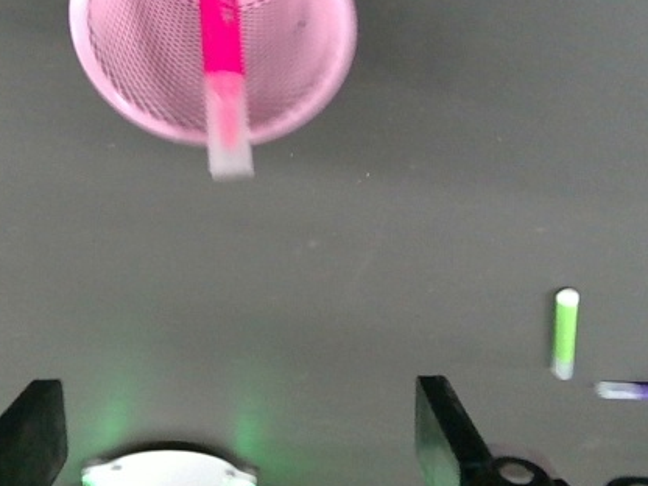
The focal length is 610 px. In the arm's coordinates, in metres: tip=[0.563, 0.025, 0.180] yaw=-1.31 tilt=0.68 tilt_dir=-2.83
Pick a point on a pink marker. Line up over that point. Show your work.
Pink marker: pixel (220, 21)
Going straight down, the gripper lands at: (240, 42)
Error right in the image ~ -0.005 m
Error up in the image ~ 0.056 m
Image right, in the arm's axes = (cos(yaw), sin(yaw)) = (cos(-1.31), sin(-1.31)) = (0.258, -0.966)
Image up, in the arm's axes = (-sin(yaw), cos(yaw)) = (0.966, 0.258)
Move = error right * image right + error up * image up = -0.005 * (0.258, -0.966) + 0.056 * (0.966, 0.258) = (0.053, 0.019) m
Goal = tip + move = (0.563, 0.025) + (0.053, 0.019) = (0.616, 0.044) m
Distance to move = sqrt(0.053**2 + 0.019**2) = 0.056 m
Lined up before moving (within 0.02 m)? 0.056 >= 0.02, so no
